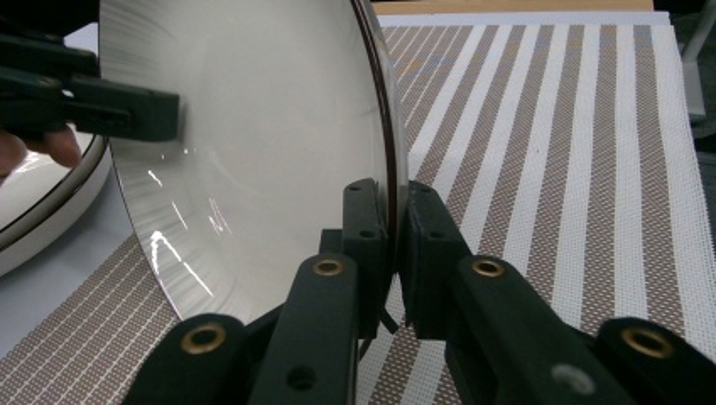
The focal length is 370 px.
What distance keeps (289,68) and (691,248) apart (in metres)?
0.182

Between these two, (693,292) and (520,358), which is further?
(693,292)

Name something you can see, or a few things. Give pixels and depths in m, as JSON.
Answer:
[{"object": "placemat", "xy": [573, 169], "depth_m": 0.198}, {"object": "plate", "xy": [271, 144], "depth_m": 0.148}]

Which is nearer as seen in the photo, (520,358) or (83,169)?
(520,358)

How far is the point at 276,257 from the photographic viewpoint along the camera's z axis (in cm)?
15.8

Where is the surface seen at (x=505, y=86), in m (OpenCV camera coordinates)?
(0.106, -0.082, 0.261)

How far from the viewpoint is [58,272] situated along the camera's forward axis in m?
0.221

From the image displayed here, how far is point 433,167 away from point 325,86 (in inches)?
4.73

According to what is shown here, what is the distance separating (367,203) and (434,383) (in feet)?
0.291

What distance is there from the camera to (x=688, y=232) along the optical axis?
0.532ft

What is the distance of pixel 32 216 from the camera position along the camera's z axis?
0.207 m

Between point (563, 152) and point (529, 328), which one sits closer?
point (529, 328)

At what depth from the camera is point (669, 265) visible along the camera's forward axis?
154 mm

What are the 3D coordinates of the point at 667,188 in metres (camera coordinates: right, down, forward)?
(0.153, -0.007, 0.179)

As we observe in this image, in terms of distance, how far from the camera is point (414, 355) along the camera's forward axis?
149 mm

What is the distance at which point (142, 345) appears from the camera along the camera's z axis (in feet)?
0.577

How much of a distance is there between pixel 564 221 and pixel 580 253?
19 mm

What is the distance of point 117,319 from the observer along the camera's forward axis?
18.9 centimetres
